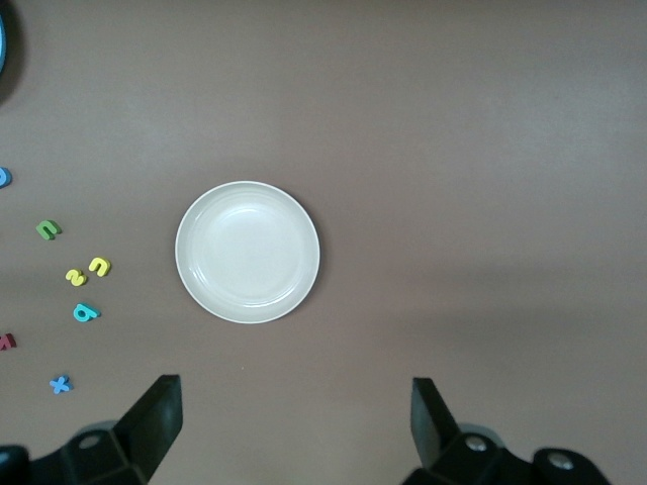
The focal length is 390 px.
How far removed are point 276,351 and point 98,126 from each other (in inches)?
15.92

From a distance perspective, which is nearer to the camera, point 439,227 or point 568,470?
point 568,470

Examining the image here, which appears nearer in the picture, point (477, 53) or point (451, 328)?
point (477, 53)

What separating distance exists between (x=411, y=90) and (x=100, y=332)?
0.570m

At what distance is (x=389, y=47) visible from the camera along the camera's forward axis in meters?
0.515

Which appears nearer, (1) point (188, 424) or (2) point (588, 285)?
(2) point (588, 285)

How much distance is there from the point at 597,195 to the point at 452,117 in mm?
233

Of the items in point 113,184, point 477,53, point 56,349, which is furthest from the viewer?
point 56,349

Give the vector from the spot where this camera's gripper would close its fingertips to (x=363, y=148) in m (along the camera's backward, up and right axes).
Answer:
(-0.372, 0.191, 0.062)

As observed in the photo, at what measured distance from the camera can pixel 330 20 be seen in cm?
51.1

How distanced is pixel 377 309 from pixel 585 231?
31.4cm

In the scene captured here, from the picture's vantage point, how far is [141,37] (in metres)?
0.517

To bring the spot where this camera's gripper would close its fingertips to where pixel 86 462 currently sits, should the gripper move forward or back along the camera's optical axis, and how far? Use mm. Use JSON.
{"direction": "back", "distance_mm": 66}

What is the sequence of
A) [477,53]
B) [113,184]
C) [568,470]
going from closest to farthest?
[568,470], [477,53], [113,184]

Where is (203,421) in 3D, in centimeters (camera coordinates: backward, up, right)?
(-60.2, -27.6, -19.0)

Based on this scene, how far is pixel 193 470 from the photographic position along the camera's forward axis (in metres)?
0.616

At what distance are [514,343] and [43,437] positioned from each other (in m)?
0.740

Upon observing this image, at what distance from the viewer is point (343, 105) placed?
1.730 feet

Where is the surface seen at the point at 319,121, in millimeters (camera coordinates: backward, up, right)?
(-531, 166, -8)

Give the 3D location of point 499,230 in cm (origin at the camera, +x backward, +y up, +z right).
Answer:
(-55.0, 1.9, 24.5)

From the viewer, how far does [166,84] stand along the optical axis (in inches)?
20.70

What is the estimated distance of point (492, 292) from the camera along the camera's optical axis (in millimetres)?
563

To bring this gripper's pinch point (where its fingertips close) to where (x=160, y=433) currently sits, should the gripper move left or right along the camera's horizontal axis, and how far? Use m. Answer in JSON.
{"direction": "left", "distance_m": 0.045}

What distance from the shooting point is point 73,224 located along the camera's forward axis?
55.7 centimetres

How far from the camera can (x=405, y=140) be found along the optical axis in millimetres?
533

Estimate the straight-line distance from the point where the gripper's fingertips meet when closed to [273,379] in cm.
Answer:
45.4

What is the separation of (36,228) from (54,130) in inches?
5.49
